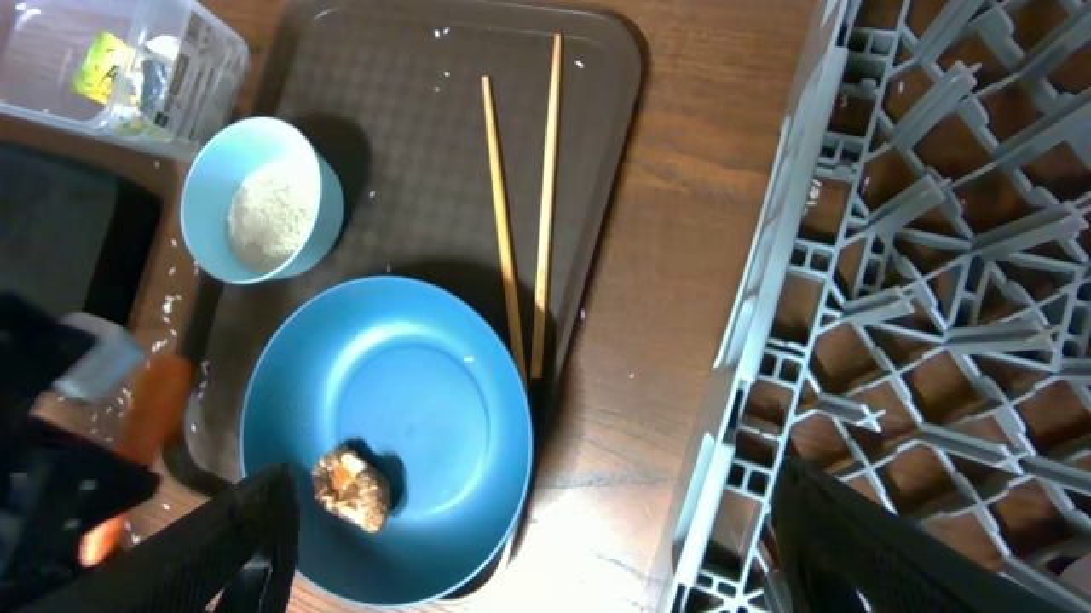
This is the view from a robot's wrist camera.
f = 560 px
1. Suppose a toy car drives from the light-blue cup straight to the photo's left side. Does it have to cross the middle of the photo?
no
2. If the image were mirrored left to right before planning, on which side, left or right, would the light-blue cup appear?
right
